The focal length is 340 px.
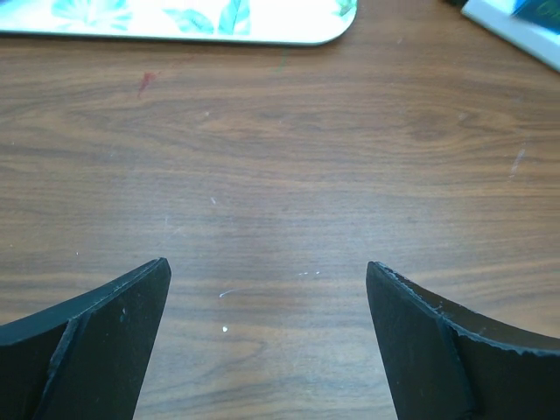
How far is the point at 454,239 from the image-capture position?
295 mm

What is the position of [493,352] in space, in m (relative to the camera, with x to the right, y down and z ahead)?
(0.038, 0.025, 0.061)

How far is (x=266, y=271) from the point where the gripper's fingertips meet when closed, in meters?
0.130

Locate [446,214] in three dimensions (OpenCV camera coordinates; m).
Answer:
(0.142, 0.002, 0.299)

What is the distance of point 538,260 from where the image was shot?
0.298 m

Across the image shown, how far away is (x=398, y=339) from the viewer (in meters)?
0.108

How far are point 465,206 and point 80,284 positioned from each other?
0.328 meters

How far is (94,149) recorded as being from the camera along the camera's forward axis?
11.22 inches

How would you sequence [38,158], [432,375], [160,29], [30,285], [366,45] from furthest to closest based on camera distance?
[366,45] > [160,29] > [38,158] > [30,285] > [432,375]

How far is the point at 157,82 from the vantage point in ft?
0.990

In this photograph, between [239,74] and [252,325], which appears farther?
[239,74]

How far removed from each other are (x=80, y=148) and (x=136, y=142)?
1.79 inches

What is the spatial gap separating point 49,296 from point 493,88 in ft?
1.417

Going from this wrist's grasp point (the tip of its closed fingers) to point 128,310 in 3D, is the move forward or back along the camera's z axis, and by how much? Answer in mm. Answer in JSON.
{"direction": "back", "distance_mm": 41}

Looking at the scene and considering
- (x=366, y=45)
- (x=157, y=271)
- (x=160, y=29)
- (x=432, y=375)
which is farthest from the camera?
(x=366, y=45)

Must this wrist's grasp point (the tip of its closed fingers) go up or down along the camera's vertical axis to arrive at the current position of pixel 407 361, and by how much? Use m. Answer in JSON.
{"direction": "down", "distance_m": 0.020}

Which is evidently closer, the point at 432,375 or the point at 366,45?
the point at 432,375

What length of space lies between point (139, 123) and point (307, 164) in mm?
149

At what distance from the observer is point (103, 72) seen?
0.299m

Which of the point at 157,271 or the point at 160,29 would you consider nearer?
the point at 157,271

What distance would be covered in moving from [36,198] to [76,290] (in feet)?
0.272

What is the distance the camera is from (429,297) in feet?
0.327

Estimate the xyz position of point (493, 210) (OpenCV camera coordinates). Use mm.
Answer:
(187, -2, 304)

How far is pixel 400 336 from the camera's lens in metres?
0.108

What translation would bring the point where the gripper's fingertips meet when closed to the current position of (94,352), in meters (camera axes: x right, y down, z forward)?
(-0.042, 0.012, -0.061)

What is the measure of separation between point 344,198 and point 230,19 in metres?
0.196

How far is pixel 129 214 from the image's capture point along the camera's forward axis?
27.6cm
